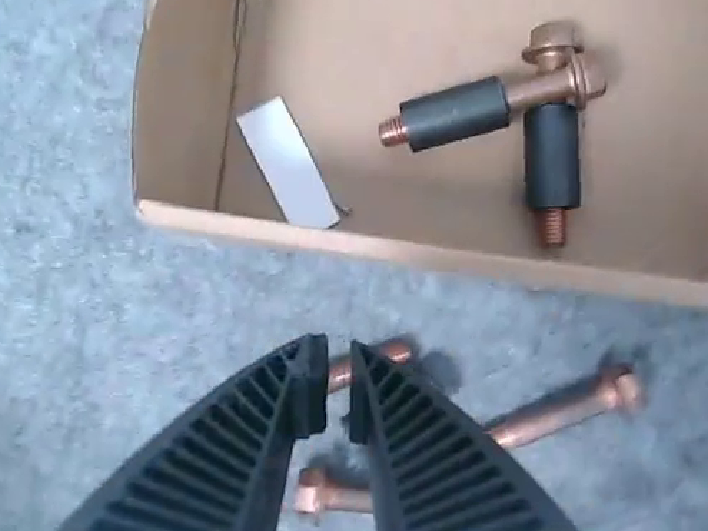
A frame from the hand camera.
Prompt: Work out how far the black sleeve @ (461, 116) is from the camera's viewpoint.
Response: roughly 21.2 centimetres

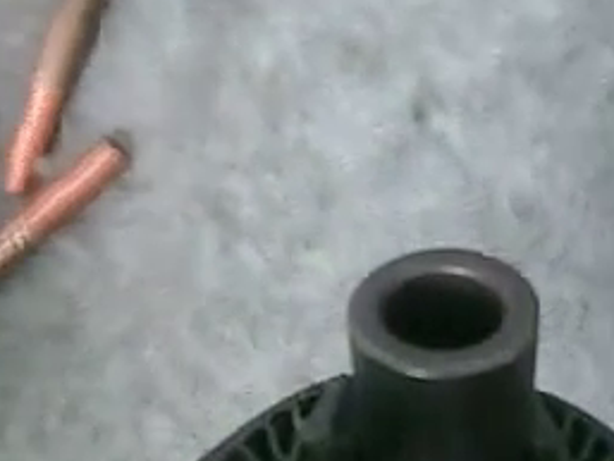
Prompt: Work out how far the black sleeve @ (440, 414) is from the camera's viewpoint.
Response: roughly 10.7 centimetres

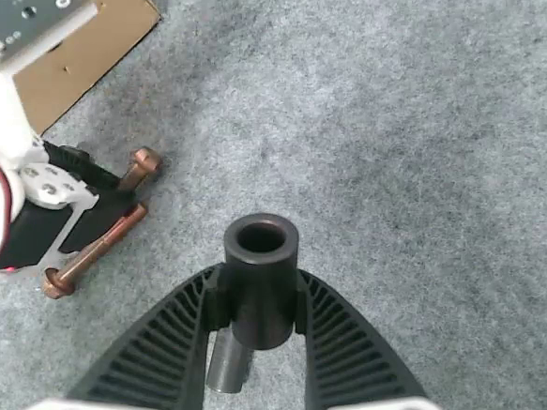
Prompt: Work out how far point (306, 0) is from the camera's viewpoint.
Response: roughly 25.4 centimetres

